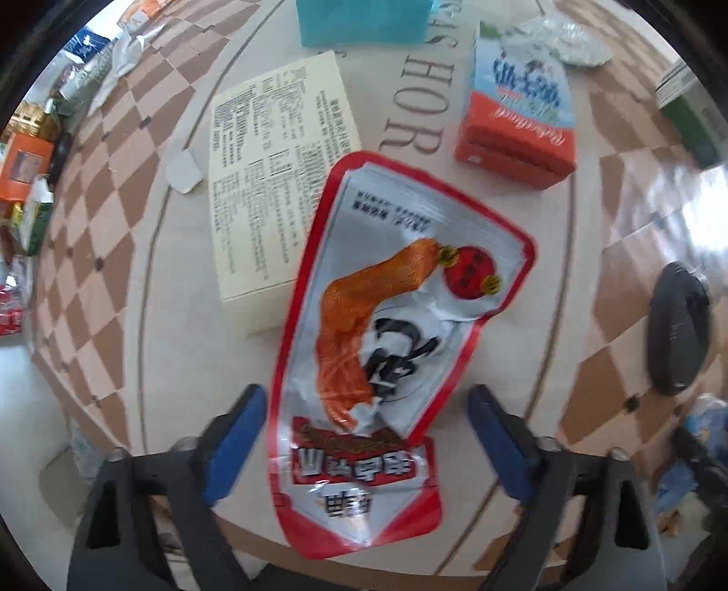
- sensor-to-table at (136, 291) distance: 139 millimeters
- camera range to the spot at (497, 493): 116 millimeters
- depth at the cream box: 126 millimeters
